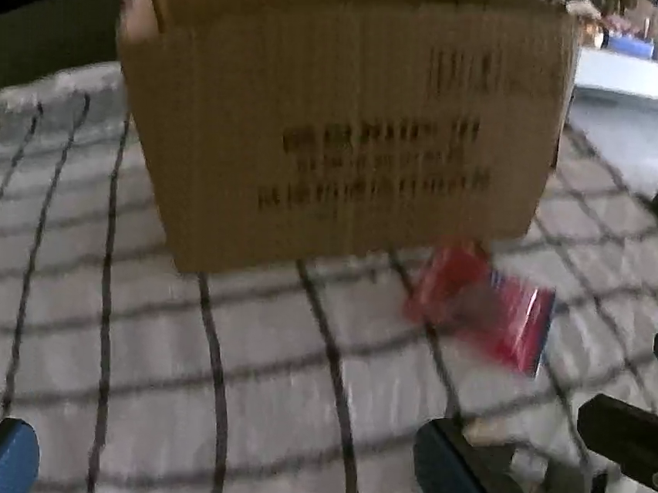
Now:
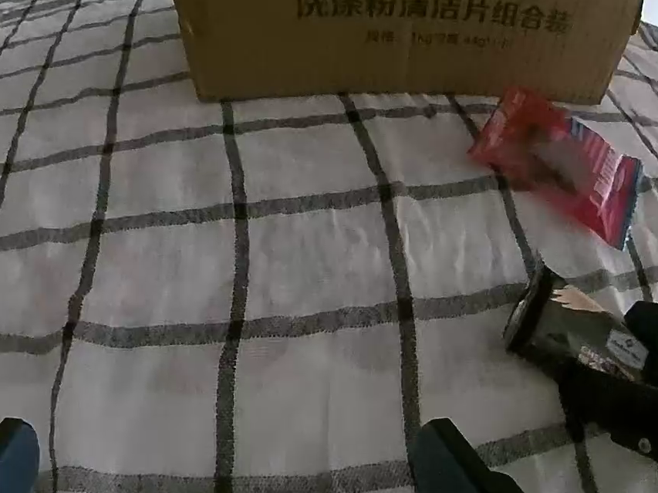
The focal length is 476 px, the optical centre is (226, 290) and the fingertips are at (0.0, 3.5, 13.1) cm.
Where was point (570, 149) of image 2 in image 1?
[488, 298]
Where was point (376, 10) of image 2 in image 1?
[323, 197]
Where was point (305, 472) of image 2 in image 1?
out of view
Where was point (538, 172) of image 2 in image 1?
[461, 322]
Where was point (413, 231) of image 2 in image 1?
[355, 385]
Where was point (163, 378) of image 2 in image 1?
out of view
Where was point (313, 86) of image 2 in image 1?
[274, 256]
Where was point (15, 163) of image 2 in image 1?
[26, 326]
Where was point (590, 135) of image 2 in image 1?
[506, 283]
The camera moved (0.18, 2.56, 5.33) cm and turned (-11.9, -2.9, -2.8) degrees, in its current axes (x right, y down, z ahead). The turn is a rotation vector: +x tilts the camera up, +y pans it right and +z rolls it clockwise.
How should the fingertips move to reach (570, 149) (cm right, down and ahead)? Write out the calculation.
In image 1: (488, 298)
Lens distortion: too large to triangulate
Estimated depth ≈ 15.7 cm
Right of the camera ≈ 14.7 cm
Down from the camera ≈ -6.0 cm
From the fingertips = (right, down, depth) - fingertips = (14.7, -6.0, 15.7) - (0.0, 3.5, 13.1) = (14.7, -9.5, 2.6) cm
Is that point where the fingertips would close? no
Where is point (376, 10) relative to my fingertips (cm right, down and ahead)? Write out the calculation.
In image 1: (323, 197)
Lens distortion: too large to triangulate
Estimated depth ≈ 17.0 cm
Right of the camera ≈ 6.4 cm
Down from the camera ≈ -11.9 cm
From the fingertips = (right, down, depth) - fingertips = (6.4, -11.9, 17.0) - (0.0, 3.5, 13.1) = (6.4, -15.4, 3.9) cm
Is that point where the fingertips would close? no
